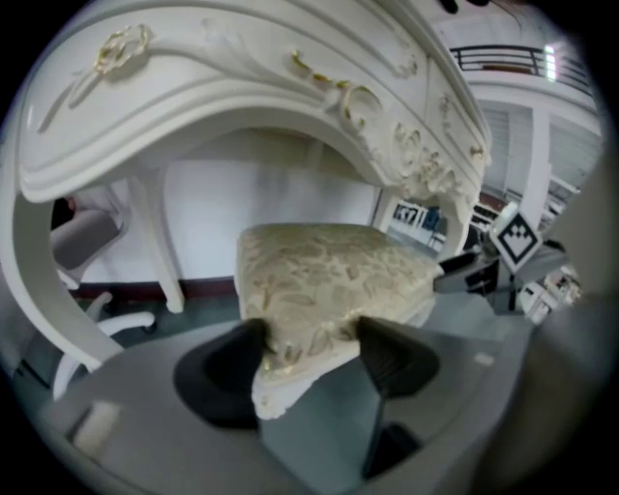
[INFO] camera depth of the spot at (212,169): 392 mm.
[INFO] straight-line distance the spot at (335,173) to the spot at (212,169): 468 mm.
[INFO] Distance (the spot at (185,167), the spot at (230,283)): 539 mm.
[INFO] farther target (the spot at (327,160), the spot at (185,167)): The spot at (327,160).
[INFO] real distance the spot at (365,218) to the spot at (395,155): 719 mm.
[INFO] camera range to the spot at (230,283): 666 mm.
